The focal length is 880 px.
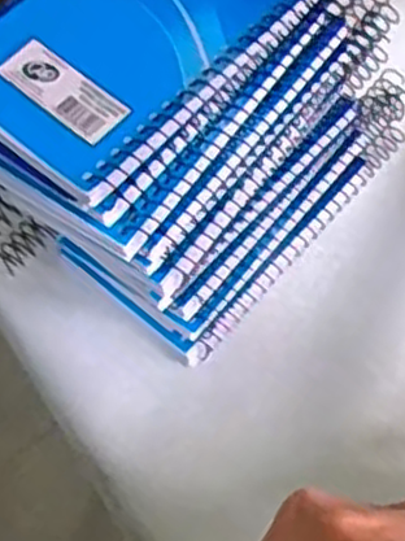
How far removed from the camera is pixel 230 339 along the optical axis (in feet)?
1.306

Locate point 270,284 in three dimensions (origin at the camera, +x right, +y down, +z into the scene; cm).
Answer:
(3.2, 0.7, 40.9)

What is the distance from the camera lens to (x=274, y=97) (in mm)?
351

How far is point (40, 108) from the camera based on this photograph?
0.315 m

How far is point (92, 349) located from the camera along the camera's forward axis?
0.403m

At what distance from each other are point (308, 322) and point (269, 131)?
0.092 metres

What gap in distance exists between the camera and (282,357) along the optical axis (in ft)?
1.286

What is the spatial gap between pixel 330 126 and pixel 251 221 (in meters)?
0.058

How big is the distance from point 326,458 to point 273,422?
0.028m

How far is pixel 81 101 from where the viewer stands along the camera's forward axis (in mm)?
316

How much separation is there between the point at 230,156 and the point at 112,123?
2.10 inches

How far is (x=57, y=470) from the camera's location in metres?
1.265

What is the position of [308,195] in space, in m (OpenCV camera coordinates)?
(0.049, -0.035, 0.410)

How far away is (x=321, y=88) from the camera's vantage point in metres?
0.375

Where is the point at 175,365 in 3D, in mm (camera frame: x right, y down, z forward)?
(-12, 42, 393)

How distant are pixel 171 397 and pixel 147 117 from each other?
5.27 inches

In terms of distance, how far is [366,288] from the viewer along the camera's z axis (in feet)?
1.314
